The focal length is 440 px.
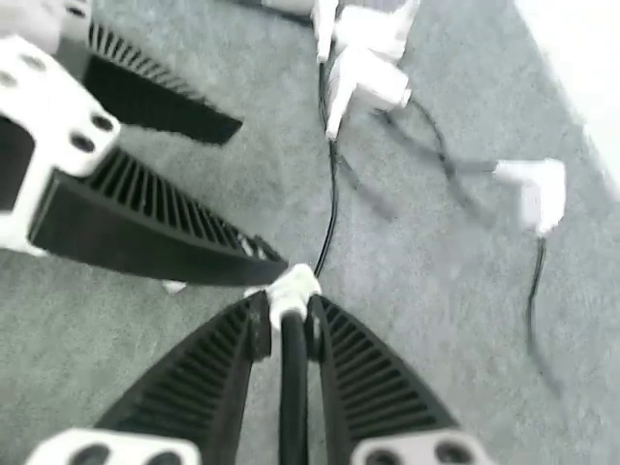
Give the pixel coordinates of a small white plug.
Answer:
(292, 285)

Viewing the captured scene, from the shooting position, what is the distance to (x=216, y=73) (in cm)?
28.3

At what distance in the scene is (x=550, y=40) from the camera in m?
0.420

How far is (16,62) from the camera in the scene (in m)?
0.093

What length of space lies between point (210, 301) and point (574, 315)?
1.032ft

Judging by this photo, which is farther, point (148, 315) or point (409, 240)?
point (409, 240)

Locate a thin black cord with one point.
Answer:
(334, 194)

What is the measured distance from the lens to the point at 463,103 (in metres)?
0.371

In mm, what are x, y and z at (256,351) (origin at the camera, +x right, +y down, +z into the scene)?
(-16, 31, 113)

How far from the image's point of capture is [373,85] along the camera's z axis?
29.7cm

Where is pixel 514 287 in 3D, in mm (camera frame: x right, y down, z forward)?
(160, 44, 358)

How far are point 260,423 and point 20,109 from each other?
0.709 ft

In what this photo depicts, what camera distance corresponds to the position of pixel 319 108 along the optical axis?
0.311 m

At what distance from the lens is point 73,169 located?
97 mm

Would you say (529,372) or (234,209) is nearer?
(234,209)

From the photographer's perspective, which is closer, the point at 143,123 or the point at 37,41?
the point at 37,41

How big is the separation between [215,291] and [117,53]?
0.150m

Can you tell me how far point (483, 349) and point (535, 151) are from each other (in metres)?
0.189

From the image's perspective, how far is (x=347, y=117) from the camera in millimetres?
319
